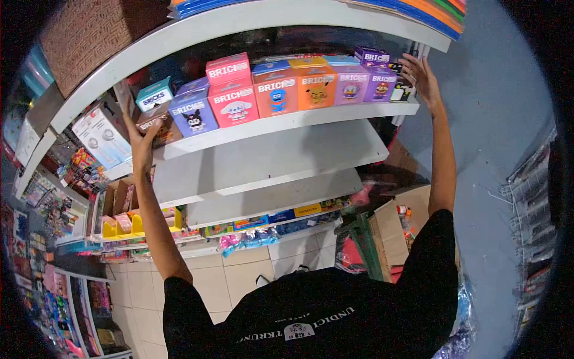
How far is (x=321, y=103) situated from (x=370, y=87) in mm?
122

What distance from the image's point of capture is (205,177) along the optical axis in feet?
1.935

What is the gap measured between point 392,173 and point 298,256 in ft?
3.056

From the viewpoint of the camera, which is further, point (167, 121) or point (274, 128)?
point (274, 128)

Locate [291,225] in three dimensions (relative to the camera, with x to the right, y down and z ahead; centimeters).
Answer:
(6.9, 30.0, 125.5)

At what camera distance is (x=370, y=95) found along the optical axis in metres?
0.347

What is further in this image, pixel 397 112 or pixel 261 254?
pixel 261 254

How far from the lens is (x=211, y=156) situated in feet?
2.042

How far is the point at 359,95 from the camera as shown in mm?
347

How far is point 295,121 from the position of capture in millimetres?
369

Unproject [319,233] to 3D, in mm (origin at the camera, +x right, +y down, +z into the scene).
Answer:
(293, 393, 1371)

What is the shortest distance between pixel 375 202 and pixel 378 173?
0.176m

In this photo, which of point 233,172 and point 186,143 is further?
point 233,172

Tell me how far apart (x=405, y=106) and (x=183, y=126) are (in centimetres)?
53.0

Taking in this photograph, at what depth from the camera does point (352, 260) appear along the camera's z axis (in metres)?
1.275

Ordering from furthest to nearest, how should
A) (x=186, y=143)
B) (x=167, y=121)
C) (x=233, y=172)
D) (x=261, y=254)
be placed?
(x=261, y=254), (x=233, y=172), (x=186, y=143), (x=167, y=121)

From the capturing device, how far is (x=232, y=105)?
30.2 centimetres

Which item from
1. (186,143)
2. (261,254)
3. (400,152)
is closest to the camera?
(186,143)

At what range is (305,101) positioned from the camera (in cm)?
33.6

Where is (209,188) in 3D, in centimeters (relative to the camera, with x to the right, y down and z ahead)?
(-23.6, 1.9, 57.2)

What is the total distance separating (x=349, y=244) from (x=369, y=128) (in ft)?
3.226

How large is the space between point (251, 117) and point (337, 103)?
0.184 meters

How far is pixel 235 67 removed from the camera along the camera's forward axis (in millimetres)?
280
